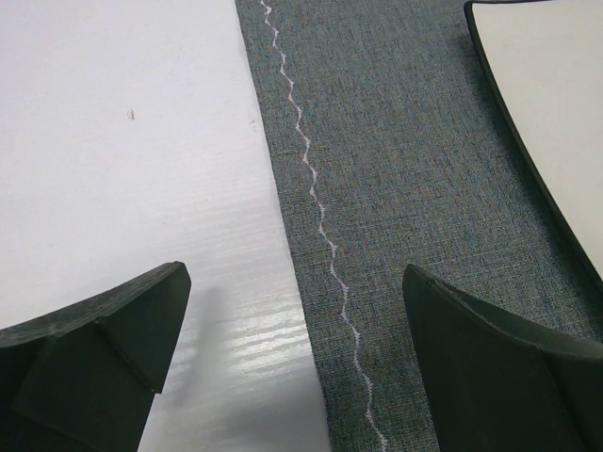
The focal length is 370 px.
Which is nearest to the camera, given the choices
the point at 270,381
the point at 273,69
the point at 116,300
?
the point at 116,300

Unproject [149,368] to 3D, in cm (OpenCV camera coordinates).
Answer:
(-4.9, 4.4, 11.6)

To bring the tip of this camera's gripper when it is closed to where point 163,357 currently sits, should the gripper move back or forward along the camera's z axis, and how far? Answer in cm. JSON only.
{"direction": "back", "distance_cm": 2.3}

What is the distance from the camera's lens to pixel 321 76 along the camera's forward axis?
0.226m

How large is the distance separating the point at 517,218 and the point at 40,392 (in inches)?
8.17

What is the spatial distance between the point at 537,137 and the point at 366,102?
9.6 centimetres

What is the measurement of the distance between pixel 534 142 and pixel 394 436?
166mm

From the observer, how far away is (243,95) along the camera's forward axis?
221mm

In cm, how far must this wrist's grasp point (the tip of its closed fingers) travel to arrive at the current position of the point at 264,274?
3.7

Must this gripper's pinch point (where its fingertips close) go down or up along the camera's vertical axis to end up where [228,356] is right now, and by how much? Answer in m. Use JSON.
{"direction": "down", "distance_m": 0.042}

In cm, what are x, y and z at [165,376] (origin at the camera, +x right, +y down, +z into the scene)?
(-4.9, 5.1, 12.8)

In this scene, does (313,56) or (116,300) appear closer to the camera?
(116,300)

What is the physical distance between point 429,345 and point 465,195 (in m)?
0.108

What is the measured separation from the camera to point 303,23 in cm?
24.3

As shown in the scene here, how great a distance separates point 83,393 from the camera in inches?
3.26

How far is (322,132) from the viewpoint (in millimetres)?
212

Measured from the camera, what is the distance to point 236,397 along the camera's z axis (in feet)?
0.532

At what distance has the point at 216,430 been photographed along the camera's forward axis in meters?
0.157

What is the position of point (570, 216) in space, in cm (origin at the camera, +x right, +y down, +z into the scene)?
(13.1, -0.7, 18.1)

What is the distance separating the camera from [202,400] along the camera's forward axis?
0.530 ft

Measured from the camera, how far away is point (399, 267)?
0.601 ft

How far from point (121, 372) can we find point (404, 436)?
12.0 centimetres

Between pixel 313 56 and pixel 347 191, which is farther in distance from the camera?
pixel 313 56

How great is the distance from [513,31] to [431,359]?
214 mm

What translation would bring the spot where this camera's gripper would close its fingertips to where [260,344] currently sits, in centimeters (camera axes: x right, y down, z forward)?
(-1.6, 3.7, 2.1)

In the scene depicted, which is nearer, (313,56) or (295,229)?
(295,229)

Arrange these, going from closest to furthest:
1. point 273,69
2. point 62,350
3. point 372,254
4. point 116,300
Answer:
point 62,350
point 116,300
point 372,254
point 273,69
